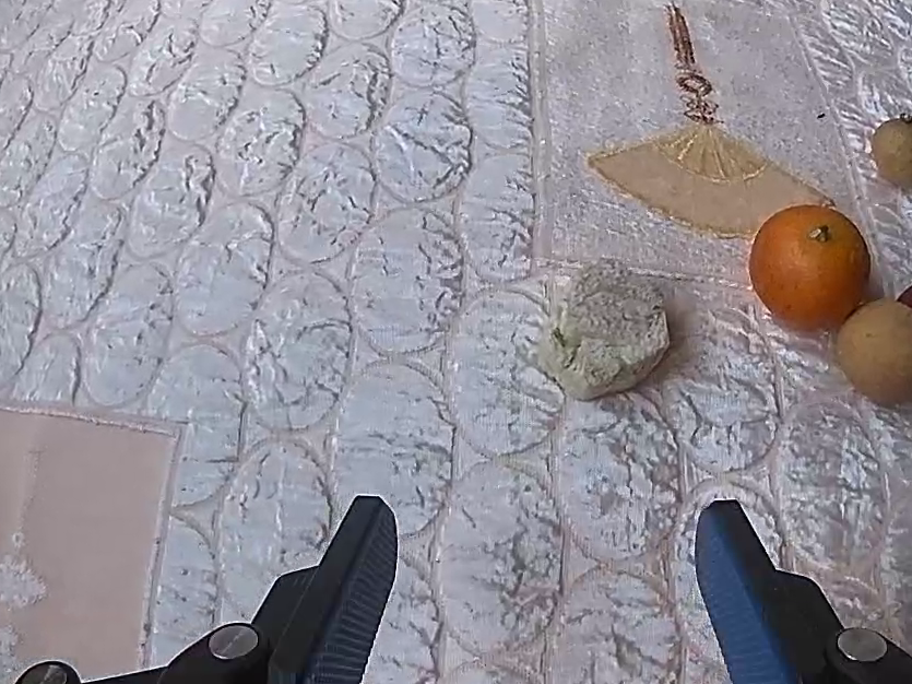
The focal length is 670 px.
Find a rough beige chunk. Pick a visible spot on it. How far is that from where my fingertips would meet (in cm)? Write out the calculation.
Where the fingertips would meet: at (541, 531), depth ≈ 13.1 cm
Rough beige chunk: at (603, 339), depth ≈ 15.6 cm
Ahead = object depth − fingertip depth = 15.6 − 13.1 = 2.5 cm
Right of the fingertips ≈ 1.4 cm
Down from the fingertips ≈ -3.9 cm
Distance = √(ahead² + right² + down²) = √(2.5² + 1.4² + (-3.9)²) = 4.8 cm
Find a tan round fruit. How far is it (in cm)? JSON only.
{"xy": [888, 354], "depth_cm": 15.4}
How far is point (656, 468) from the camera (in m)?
0.161
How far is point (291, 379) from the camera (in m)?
0.165
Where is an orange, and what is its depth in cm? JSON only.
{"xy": [809, 255], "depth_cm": 15.6}
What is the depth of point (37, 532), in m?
0.144
